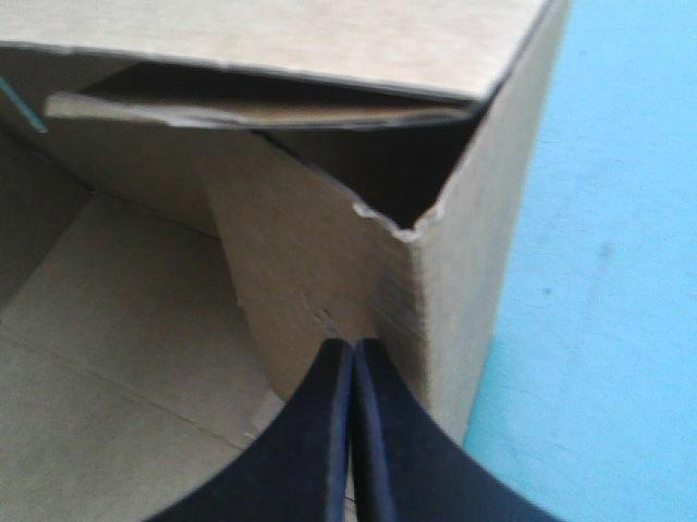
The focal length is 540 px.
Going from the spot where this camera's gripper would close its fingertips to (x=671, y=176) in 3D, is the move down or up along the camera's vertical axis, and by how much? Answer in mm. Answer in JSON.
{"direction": "up", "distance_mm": 64}

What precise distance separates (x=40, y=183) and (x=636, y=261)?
1.136 ft

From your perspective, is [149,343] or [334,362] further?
[149,343]

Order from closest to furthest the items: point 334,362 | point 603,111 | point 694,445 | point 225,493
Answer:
point 225,493
point 334,362
point 694,445
point 603,111

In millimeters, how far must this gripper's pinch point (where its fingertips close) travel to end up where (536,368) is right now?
167

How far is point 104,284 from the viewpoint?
333 mm

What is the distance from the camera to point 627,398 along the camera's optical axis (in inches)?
9.69

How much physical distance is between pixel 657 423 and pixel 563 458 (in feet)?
0.144

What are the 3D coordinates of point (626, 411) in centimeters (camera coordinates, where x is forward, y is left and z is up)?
(24.4, -12.5, -7.9)

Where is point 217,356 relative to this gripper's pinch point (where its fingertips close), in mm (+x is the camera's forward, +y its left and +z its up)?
(174, 73, -34)

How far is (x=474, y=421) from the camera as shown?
0.254 meters

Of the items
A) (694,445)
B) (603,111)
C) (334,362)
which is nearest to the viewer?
(334,362)

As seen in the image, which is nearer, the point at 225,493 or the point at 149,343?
the point at 225,493

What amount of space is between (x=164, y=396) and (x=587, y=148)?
27.4cm

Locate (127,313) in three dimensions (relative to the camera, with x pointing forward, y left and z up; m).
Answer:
(0.320, 0.130, -0.046)

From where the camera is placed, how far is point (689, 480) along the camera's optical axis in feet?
0.742

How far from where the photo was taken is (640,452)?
0.235 meters

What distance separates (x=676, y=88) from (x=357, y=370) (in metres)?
0.309

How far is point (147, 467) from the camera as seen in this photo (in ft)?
0.905

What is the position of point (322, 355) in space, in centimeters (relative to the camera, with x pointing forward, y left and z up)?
(10.8, 0.5, -2.4)

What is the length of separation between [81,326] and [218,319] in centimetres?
8.6

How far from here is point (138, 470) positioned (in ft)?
0.906

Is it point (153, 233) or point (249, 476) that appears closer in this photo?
point (249, 476)

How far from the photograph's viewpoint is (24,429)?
0.297m

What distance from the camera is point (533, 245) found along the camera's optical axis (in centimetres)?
29.0

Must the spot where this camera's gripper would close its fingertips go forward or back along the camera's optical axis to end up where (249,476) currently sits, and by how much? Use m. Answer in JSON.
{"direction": "back", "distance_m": 0.054}

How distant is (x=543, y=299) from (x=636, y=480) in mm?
87
